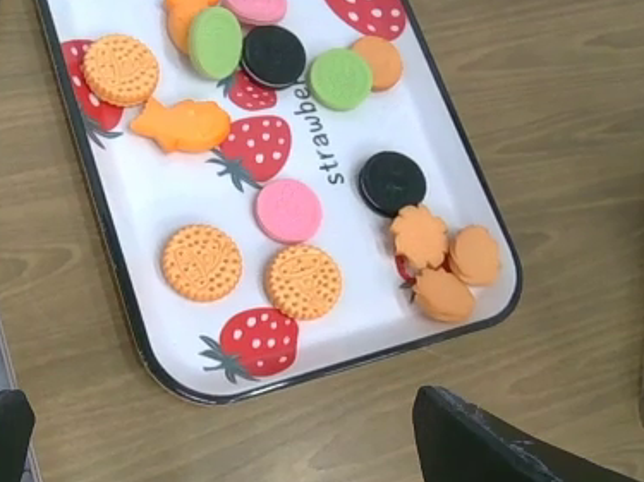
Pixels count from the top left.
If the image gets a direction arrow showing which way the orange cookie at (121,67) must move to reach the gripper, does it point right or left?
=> right
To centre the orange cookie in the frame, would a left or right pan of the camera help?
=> left
